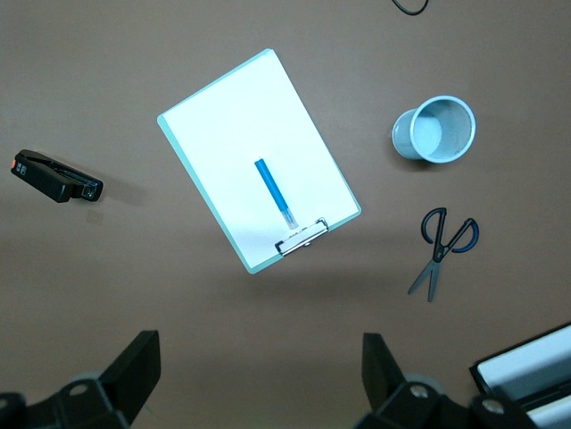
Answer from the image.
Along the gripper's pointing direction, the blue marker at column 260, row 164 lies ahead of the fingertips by 0.417 m.
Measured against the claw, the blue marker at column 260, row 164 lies left.
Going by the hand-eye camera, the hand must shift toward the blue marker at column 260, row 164 up.
